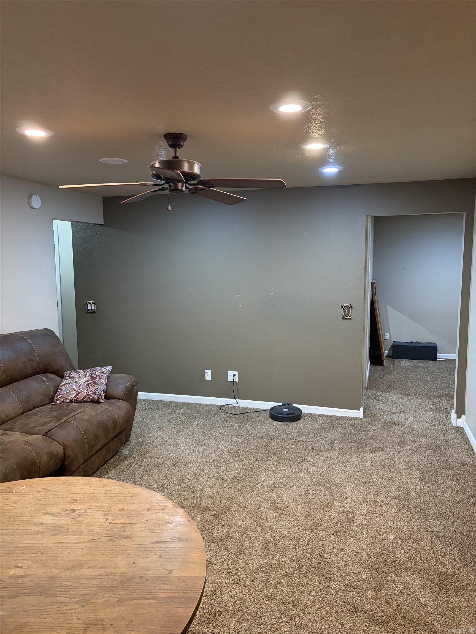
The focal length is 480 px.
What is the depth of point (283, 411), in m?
4.81
